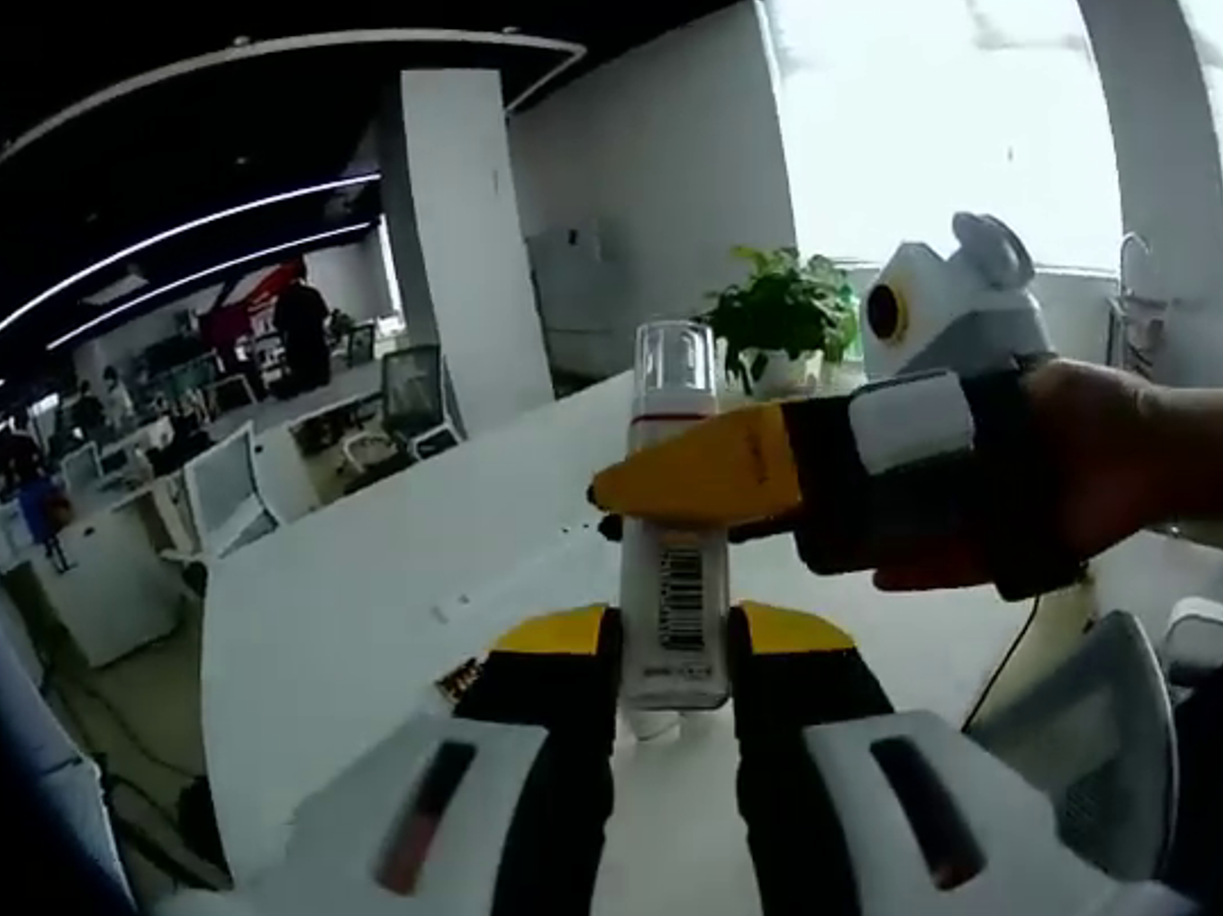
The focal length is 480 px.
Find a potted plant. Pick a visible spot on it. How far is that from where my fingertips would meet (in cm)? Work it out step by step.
Where the fingertips would meet: pixel (661, 574), depth ≈ 12.4 cm
Potted plant: pixel (785, 321), depth ≈ 104.1 cm
Forward = object depth - fingertip depth = 104.1 - 12.4 = 91.7 cm
Right of the fingertips ≈ 25.7 cm
Down from the fingertips ≈ -20.0 cm
Distance = √(forward² + right² + down²) = √(91.7² + 25.7² + (-20.0)²) = 97.3 cm
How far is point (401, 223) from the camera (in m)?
2.64
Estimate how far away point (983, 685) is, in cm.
32.1
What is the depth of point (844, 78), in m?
2.03
